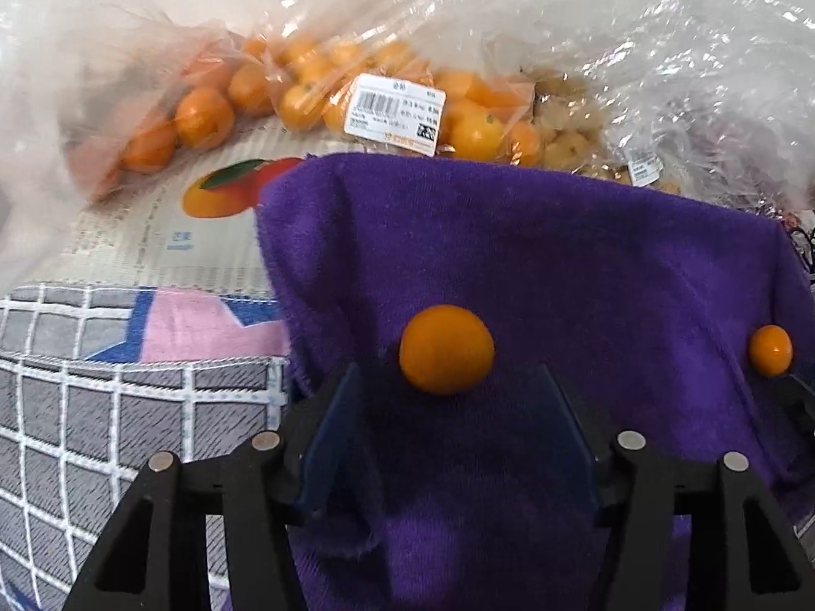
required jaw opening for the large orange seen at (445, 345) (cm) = 3.5
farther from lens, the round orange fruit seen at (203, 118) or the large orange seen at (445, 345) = round orange fruit
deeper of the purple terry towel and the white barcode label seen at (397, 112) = white barcode label
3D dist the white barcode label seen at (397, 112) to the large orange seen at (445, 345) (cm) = 13.2
